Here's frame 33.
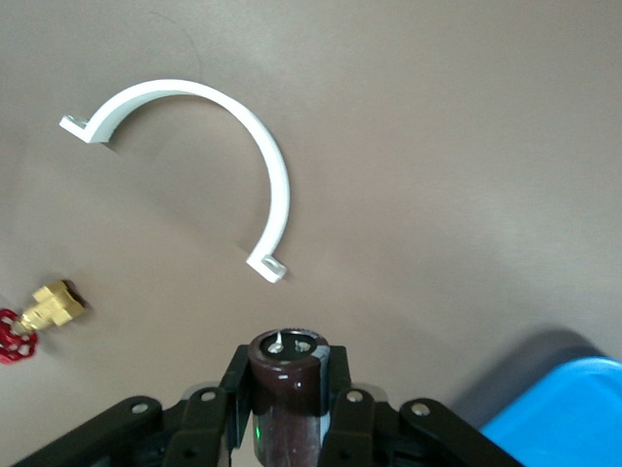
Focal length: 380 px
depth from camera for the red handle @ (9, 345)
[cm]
31.9 cm.
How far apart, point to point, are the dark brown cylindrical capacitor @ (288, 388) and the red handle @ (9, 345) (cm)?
31.8 cm.
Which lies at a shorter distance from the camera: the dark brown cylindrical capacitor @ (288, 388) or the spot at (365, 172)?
The dark brown cylindrical capacitor @ (288, 388).
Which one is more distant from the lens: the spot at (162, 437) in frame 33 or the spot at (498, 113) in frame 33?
The spot at (498, 113) in frame 33.
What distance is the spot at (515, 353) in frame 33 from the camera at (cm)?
31.0 cm.
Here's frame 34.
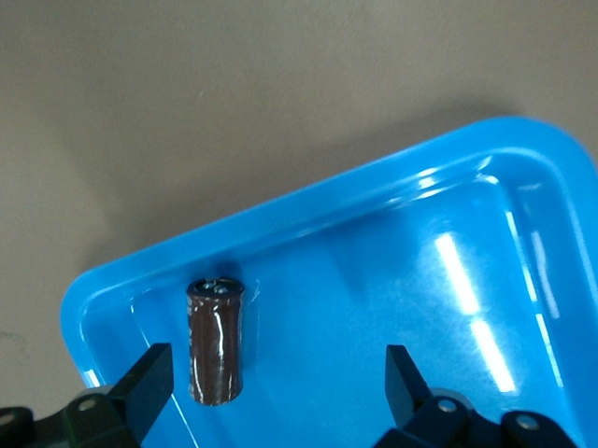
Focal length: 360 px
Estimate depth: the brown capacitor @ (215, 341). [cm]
18.1 cm.
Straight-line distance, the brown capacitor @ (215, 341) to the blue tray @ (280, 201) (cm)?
8.1 cm.
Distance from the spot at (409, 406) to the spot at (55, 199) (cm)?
21.8 cm.
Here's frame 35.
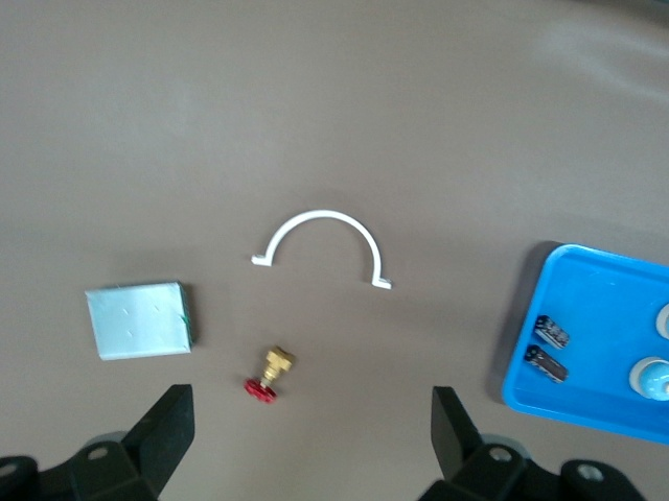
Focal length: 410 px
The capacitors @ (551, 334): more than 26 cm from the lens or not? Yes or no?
Yes.
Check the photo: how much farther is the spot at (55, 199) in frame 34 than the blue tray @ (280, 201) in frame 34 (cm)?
5.7 cm.
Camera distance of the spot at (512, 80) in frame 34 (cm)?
16.1 cm.
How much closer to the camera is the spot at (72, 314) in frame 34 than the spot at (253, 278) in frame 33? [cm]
12.6 cm.
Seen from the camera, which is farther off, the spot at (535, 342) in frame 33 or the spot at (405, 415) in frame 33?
The spot at (535, 342) in frame 33.
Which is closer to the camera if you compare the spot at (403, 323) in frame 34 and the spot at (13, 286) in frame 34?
The spot at (403, 323) in frame 34.
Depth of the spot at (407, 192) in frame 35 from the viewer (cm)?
57.7 cm.
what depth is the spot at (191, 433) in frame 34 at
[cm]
22.4 cm.
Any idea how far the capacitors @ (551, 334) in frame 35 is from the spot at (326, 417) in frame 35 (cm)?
36.0 cm.
